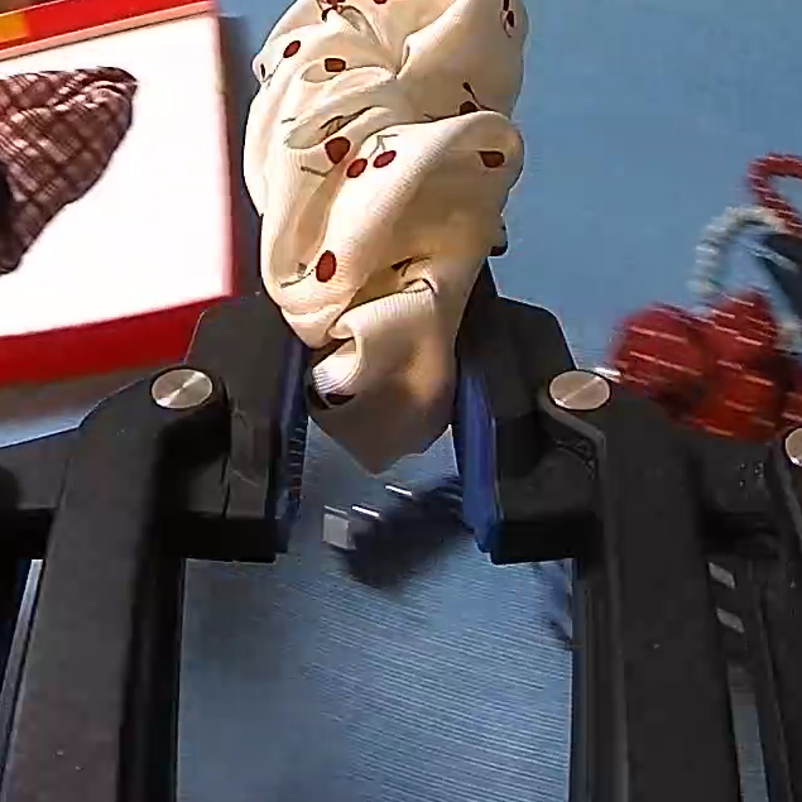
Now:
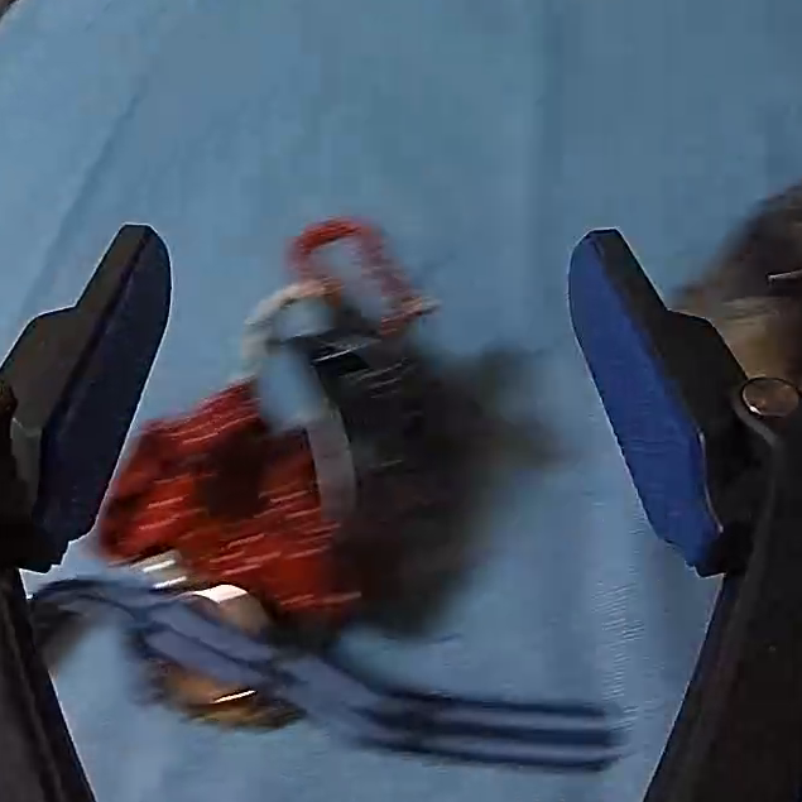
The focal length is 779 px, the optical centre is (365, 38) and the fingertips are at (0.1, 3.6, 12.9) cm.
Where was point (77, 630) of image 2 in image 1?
[473, 541]
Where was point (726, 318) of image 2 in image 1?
out of view
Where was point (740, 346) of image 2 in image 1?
out of view
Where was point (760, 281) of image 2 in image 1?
out of view
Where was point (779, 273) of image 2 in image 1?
out of view
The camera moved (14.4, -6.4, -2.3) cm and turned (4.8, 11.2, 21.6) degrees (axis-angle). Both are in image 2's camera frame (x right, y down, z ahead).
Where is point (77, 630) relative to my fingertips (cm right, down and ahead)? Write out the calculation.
In image 1: (473, 541)
Lens distortion: too large to triangulate
Estimated depth ≈ 20.2 cm
Right of the camera ≈ -10.2 cm
Down from the camera ≈ 21.0 cm
From the fingertips = (right, down, depth) − fingertips = (-10.2, 21.0, 20.2) − (0.1, 3.6, 12.9) = (-10.3, 17.4, 7.3) cm
Would the fingertips close on that exact spot? no
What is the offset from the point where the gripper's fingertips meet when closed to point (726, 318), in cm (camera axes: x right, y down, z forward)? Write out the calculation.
In image 1: out of view, so can't triangulate
Estimated depth ≈ 16.9 cm
Right of the camera ≈ 9.0 cm
Down from the camera ≈ 7.0 cm
From the fingertips = (right, down, depth) − fingertips = (9.0, 7.0, 16.9) − (0.1, 3.6, 12.9) = (8.9, 3.4, 4.0) cm
Would the fingertips close on that exact spot? no
